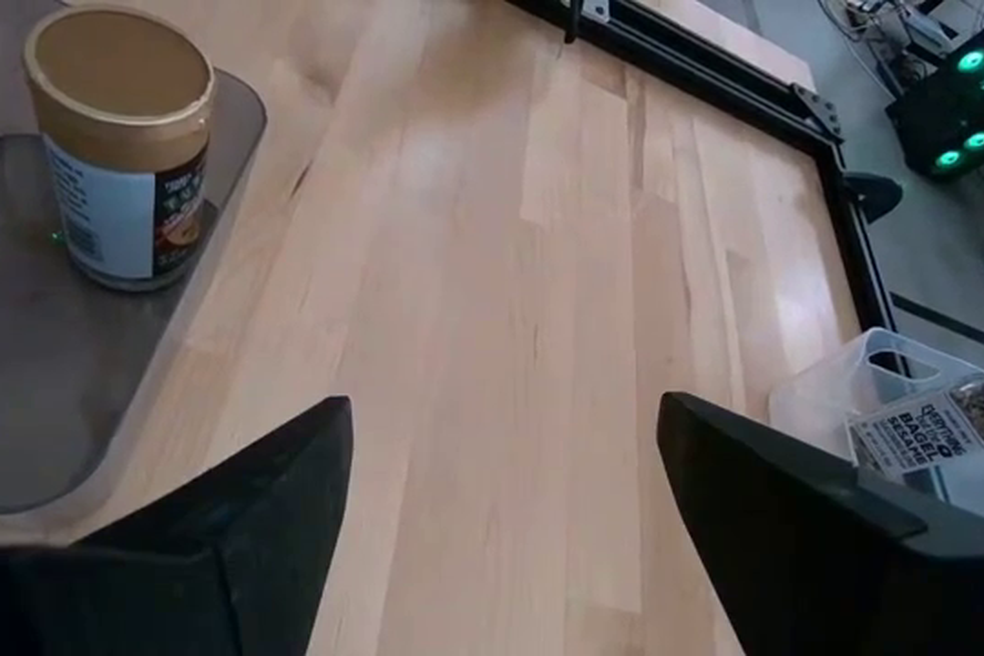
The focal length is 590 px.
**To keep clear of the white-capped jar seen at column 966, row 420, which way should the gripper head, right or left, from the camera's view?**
Left

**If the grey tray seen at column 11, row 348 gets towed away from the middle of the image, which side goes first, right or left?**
Left

